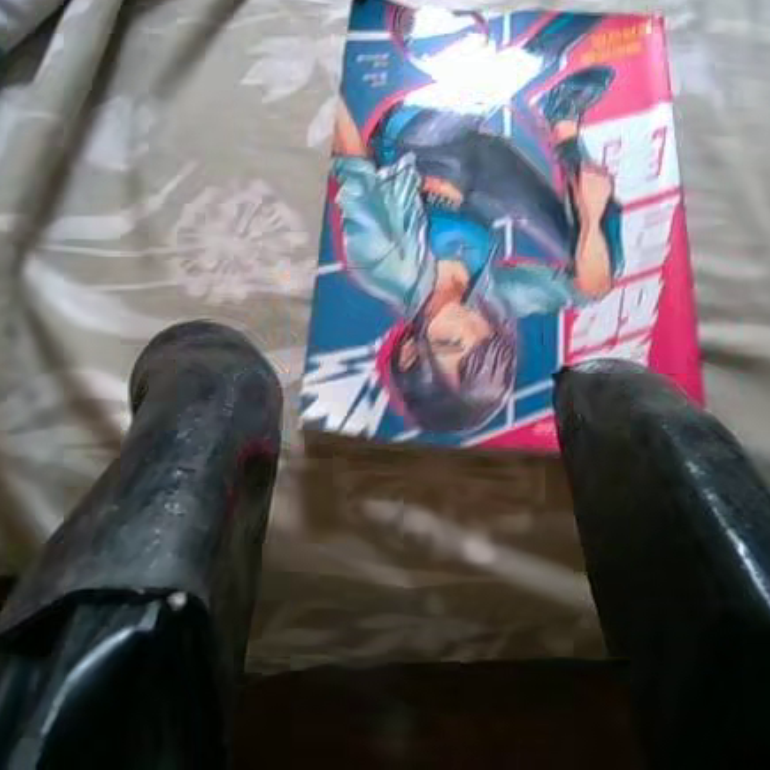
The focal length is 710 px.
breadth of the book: 13.1 cm
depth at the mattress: 27.3 cm
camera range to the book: 25.5 cm
